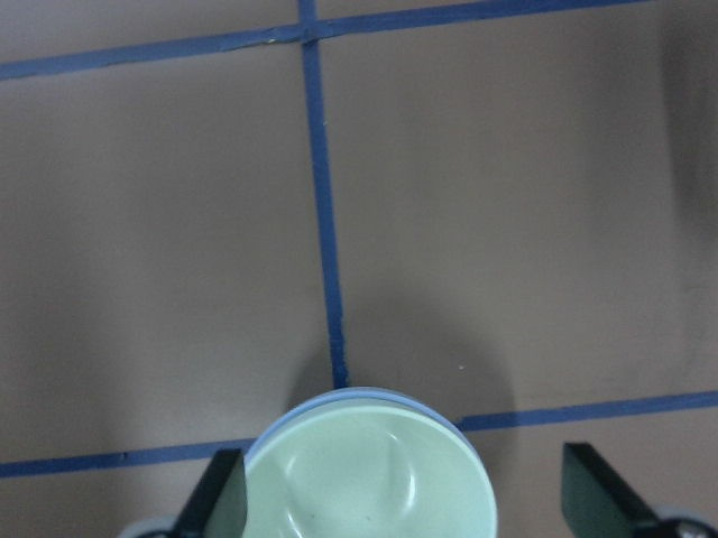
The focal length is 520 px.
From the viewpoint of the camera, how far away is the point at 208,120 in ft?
1.00

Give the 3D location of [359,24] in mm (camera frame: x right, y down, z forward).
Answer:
(-1, -140, 298)

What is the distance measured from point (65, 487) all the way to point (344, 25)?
331mm

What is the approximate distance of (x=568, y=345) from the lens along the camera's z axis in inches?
12.31

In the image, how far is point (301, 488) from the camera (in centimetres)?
31.0

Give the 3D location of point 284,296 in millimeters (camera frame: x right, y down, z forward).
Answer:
(-46, 16, 314)

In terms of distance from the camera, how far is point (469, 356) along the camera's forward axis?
315 millimetres

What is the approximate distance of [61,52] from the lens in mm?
303

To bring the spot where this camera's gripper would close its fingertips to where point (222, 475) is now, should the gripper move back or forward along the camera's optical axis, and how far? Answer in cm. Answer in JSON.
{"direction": "back", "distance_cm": 3.2}

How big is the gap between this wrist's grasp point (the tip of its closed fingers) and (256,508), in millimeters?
159

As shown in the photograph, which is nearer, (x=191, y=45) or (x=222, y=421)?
(x=191, y=45)

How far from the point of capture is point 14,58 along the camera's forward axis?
11.97 inches

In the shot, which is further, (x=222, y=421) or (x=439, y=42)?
(x=222, y=421)

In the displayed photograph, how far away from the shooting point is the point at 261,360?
31.8 cm

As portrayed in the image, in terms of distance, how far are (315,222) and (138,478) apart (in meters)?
0.20

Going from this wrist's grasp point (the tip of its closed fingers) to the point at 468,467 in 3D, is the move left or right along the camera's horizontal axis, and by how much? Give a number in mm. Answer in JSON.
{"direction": "right", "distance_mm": 43}

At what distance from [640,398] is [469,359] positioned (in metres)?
0.11

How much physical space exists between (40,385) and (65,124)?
0.524ft

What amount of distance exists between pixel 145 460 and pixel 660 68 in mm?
386

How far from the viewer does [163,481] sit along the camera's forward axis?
0.33 meters

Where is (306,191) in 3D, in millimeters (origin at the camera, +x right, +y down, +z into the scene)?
(-32, -46, 308)

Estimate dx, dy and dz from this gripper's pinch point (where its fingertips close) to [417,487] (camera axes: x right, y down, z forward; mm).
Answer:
(21, 70, 145)

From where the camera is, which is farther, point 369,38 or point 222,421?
point 222,421

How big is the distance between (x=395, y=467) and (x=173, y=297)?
168 millimetres

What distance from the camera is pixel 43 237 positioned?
0.31m
